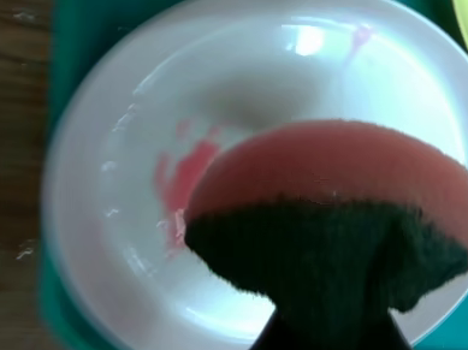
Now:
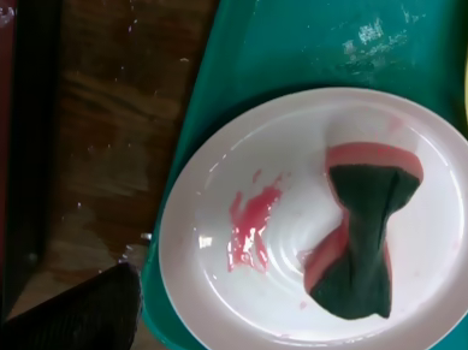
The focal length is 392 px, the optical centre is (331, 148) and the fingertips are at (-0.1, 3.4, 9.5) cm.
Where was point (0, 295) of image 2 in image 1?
out of view
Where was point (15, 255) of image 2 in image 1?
out of view
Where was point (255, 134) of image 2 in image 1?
[169, 68]
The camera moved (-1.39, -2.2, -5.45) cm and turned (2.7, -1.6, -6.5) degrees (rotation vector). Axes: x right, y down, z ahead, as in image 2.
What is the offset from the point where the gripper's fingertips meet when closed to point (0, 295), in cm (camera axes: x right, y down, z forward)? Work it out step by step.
Match in image 1: out of view, so can't triangulate
Estimated depth ≈ 18.8 cm
Right of the camera ≈ -16.1 cm
Down from the camera ≈ 7.1 cm
Offset = (right, down, depth) - fingertips = (-16.1, 7.1, 18.8) - (-0.1, 3.4, 9.5) = (-16.0, 3.7, 9.3) cm
Between the fingers? no
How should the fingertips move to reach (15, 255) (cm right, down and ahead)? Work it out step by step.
Match in image 1: out of view, so can't triangulate
Estimated depth ≈ 19.1 cm
Right of the camera ≈ -15.6 cm
Down from the camera ≈ 5.3 cm
Offset = (right, down, depth) - fingertips = (-15.6, 5.3, 19.1) - (-0.1, 3.4, 9.5) = (-15.5, 1.9, 9.6) cm
Between the fingers? no
